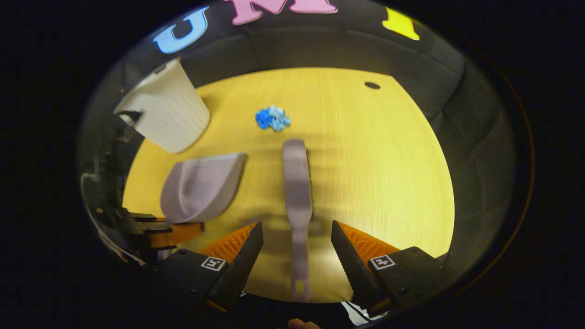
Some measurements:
The spot at pixel (253, 247) has a depth from the camera of 4.4 in.
The spot at pixel (290, 130) has a depth from the camera of 10.4 in.
The spot at pixel (230, 246) has a depth from the camera of 3.7 in.
The spot at pixel (374, 161) has a depth from the camera of 8.4 in.
